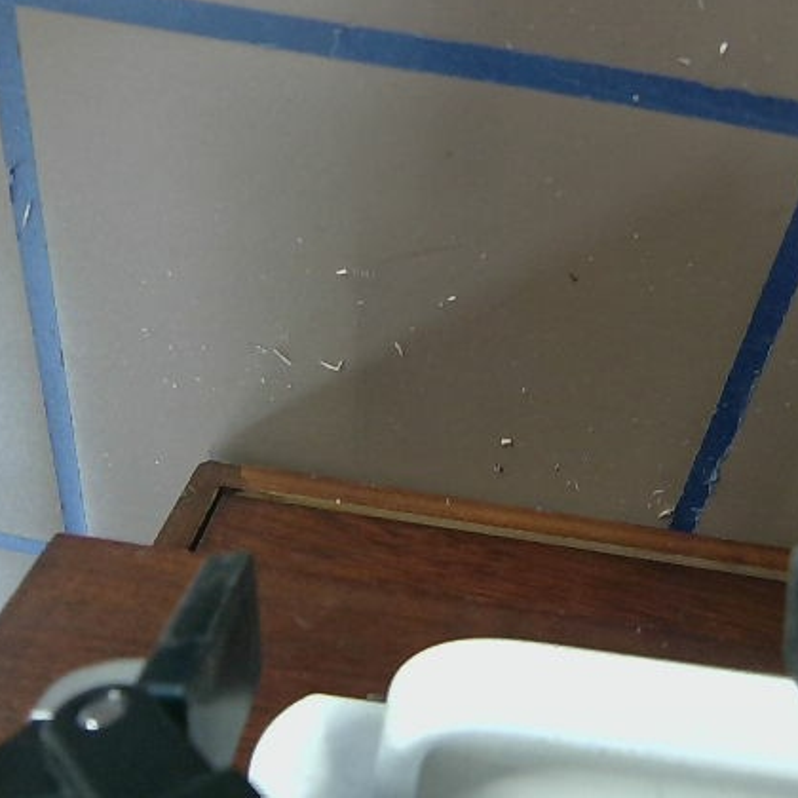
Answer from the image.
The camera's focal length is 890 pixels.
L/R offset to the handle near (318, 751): 4.2 cm to the left
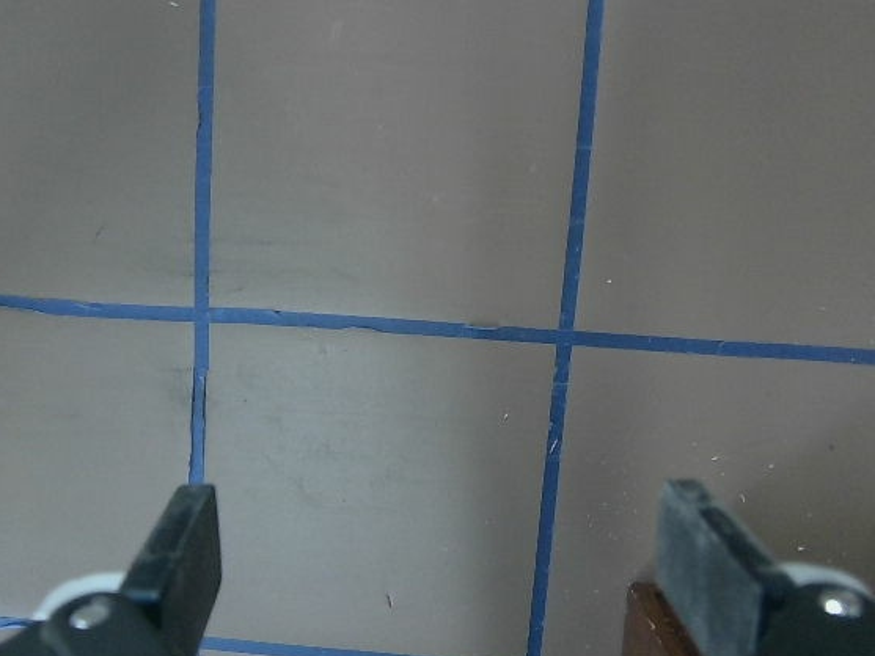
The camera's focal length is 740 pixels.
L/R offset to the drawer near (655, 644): 14.4 cm to the right
